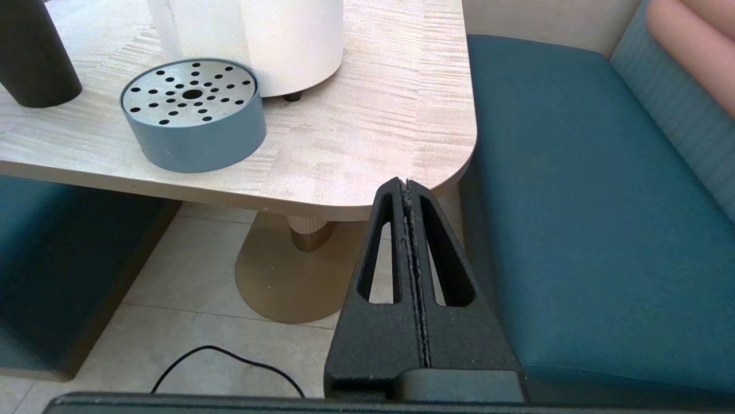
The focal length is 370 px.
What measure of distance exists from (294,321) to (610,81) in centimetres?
112.1

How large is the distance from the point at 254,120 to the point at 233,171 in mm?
51

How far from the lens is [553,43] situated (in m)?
1.353

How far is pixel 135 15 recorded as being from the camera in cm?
58.2

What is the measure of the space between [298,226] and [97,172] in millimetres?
715

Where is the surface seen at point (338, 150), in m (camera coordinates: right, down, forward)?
(-0.029, -0.058, 0.360)

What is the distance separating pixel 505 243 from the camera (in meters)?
0.684

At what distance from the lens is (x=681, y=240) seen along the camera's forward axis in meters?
0.687

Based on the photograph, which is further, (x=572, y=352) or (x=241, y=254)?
(x=241, y=254)

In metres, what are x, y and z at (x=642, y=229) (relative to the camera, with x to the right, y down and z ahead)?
(0.522, 0.037, 0.695)

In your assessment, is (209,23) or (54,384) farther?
(54,384)

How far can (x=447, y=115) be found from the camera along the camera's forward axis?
39.5 cm

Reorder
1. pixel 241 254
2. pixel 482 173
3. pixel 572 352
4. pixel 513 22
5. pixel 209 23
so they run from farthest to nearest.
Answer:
pixel 513 22 → pixel 241 254 → pixel 482 173 → pixel 572 352 → pixel 209 23

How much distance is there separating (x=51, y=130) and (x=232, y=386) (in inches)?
26.67

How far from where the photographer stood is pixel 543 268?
629 millimetres

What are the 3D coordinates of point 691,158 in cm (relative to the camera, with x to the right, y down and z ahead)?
(77.8, -12.4, 87.8)

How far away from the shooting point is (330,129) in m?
0.384

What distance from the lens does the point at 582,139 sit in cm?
88.0

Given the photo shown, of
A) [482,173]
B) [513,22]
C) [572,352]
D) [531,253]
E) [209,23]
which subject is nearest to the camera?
[209,23]

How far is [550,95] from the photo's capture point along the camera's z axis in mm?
1013

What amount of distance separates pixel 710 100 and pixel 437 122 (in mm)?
881

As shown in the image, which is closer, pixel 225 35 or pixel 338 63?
pixel 225 35

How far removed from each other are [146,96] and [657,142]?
3.542 ft
